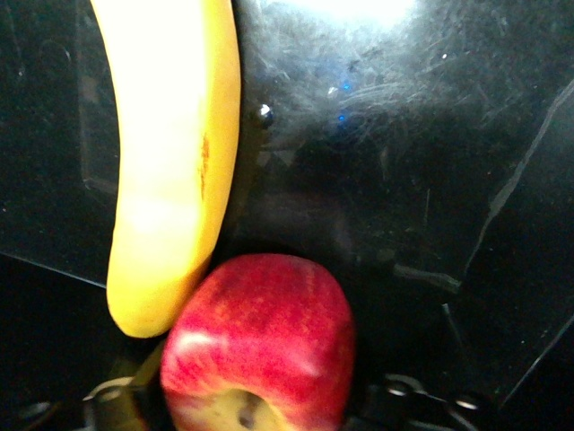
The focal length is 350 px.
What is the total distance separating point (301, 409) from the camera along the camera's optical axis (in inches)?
3.74

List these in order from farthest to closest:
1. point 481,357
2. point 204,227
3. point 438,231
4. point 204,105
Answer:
point 481,357, point 438,231, point 204,227, point 204,105

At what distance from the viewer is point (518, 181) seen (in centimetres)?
12.8

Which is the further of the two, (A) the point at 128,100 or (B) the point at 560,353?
(B) the point at 560,353

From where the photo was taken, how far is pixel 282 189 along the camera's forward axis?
0.474 feet

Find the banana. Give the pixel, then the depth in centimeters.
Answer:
(166,153), 10.6 centimeters

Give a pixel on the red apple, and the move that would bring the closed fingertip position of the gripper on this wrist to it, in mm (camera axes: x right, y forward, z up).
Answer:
(261, 345), offset (2, -68, 27)

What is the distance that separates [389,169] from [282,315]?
7.0cm

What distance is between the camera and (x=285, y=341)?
97mm

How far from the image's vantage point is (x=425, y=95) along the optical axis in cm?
12.1

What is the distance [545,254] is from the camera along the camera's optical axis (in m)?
0.14

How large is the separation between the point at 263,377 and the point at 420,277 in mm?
87

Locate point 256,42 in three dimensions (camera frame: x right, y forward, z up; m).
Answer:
(-0.012, 0.123, 0.063)

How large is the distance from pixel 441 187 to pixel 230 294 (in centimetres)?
8.9

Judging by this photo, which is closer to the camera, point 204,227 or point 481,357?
point 204,227

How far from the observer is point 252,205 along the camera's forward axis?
14.9cm

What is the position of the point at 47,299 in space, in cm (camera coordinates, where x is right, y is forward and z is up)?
(-12.0, 17.0, -4.0)

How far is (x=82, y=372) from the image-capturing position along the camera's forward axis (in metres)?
0.14

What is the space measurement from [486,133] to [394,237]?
0.170 ft
